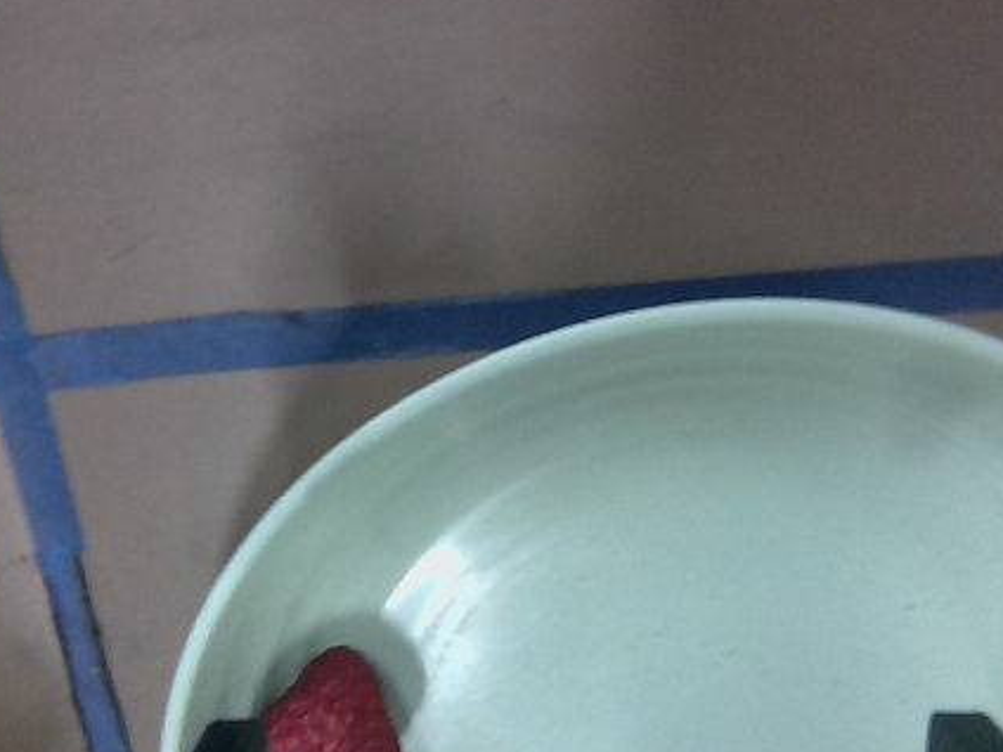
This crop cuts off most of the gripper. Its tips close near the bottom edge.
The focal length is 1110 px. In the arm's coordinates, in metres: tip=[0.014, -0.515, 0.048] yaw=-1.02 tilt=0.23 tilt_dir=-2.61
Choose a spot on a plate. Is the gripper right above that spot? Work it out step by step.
Plate: pixel (668, 568)
Spot straight below the gripper: (584, 577)
Error right in the picture ≈ 0.015 m
Error up in the picture ≈ 0.001 m
Picture right, in the arm's axes = (cos(yaw), sin(yaw)) = (cos(-1.02), sin(-1.02)) = (0.523, -0.852)
Picture up, in the arm's axes = (-sin(yaw), cos(yaw)) = (0.852, 0.523)
Move = error right · picture right + error up · picture up = 0.015 · (0.523, -0.852) + 0.001 · (0.852, 0.523) = (0.009, -0.012) m
Goal = tip + move = (0.014, -0.515) + (0.009, -0.012) = (0.023, -0.527) m
Length of the move = √(0.009² + (-0.012)²) = 0.015 m
Lined up (within 0.02 m)? 0.015 < 0.02, so yes
